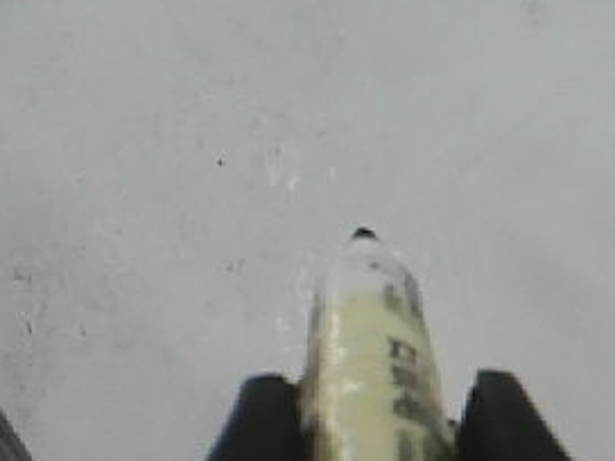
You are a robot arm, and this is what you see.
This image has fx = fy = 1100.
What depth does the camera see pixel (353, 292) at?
14.0 cm
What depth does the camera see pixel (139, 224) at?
32.4 cm
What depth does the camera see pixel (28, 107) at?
35.9 cm
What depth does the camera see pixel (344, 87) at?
30.4 cm
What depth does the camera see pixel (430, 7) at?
29.8 cm
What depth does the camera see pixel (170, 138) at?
32.7 cm
